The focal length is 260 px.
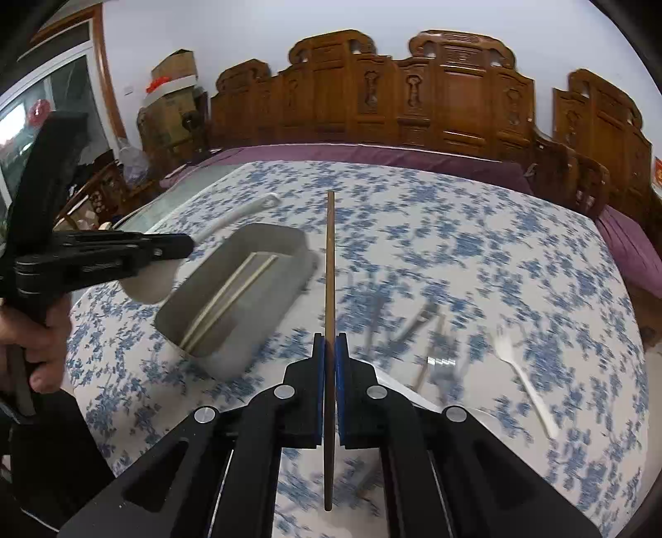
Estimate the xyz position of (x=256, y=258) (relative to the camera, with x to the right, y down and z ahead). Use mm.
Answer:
(-114, -33, 386)

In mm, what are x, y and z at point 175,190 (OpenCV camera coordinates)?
(-560, -322, 763)

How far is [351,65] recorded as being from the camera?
0.97m

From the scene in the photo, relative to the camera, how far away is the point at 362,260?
35.3 centimetres

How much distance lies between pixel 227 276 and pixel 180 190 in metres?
0.62

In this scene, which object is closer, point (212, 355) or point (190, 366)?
point (212, 355)

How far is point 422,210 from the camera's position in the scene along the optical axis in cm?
43.2

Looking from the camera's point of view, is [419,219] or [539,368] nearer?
[539,368]

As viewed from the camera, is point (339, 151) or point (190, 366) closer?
point (190, 366)

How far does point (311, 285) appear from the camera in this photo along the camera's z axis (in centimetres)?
33.2

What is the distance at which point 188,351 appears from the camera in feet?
0.90

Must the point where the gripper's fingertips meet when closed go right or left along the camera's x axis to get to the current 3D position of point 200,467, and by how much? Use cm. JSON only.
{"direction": "left", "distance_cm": 3.5}

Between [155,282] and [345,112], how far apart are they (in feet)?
4.34

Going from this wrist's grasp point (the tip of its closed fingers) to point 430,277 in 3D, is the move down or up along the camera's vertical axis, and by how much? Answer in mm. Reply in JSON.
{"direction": "up", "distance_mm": 39}

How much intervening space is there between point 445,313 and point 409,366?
81 mm

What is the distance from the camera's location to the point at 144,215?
0.66m

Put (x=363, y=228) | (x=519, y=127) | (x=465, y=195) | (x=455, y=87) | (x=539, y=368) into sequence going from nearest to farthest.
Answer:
1. (x=539, y=368)
2. (x=363, y=228)
3. (x=465, y=195)
4. (x=519, y=127)
5. (x=455, y=87)

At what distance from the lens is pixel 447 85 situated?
82.9 cm

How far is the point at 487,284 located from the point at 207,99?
88.99 inches

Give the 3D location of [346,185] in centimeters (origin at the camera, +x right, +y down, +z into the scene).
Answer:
(3.8, -20.8, 53.9)

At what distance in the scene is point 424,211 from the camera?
42.8 cm

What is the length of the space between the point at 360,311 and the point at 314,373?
0.672 ft

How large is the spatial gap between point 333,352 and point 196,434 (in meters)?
0.07

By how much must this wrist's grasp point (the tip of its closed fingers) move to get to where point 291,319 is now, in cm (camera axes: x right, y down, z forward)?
(-4.5, 1.1, 16.7)

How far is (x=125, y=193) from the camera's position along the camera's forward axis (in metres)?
1.29

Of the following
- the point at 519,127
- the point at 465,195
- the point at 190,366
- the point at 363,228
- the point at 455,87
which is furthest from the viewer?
the point at 455,87

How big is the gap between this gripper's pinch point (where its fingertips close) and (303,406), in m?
0.05
